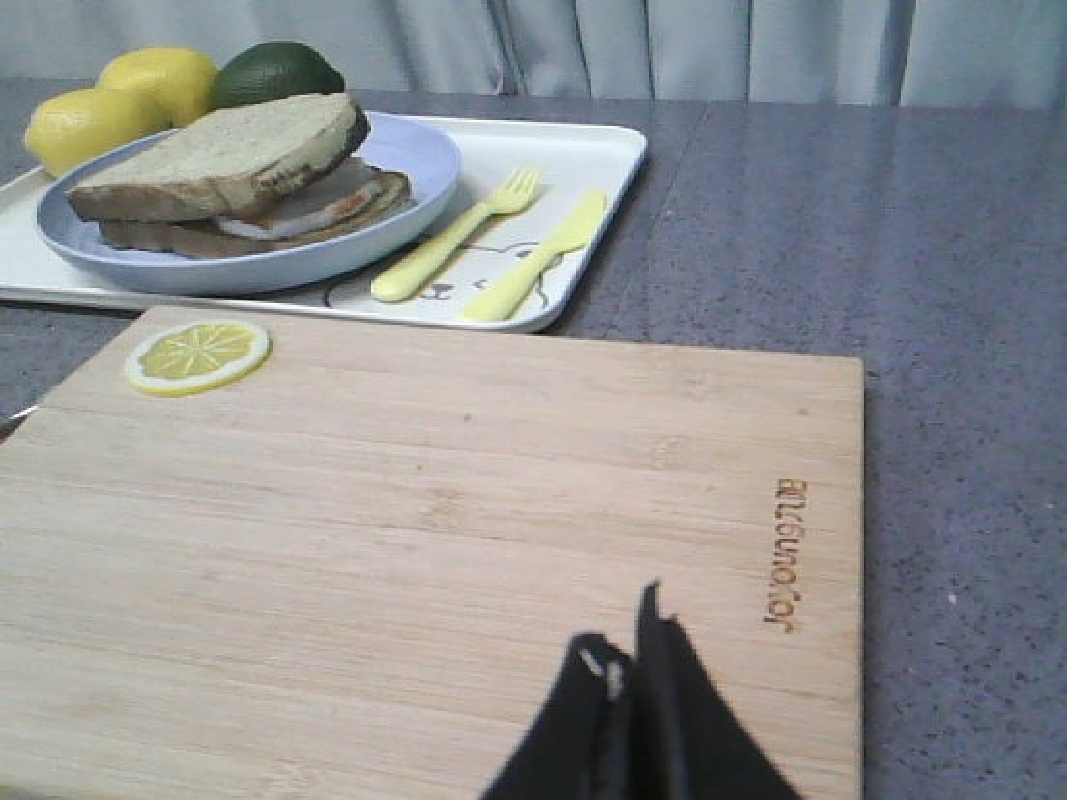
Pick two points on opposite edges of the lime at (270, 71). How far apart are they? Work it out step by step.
True size ≈ 7.2 cm
Endpoints: (216, 79), (327, 63)
Size in the image = √((327 - 216)² + (79 - 63)²) = 112 px
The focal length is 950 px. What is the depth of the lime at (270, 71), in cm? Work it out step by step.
Distance = focal length · true size / size in the image = 950 · 7.2 / 112 = 61.1 cm
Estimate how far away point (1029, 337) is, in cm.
43.6
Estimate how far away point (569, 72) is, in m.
0.728
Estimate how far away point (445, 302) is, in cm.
47.4
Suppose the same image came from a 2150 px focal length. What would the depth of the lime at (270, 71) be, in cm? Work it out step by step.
Distance = focal length · true size / size in the image = 2150 · 7.2 / 112 = 138.2 cm
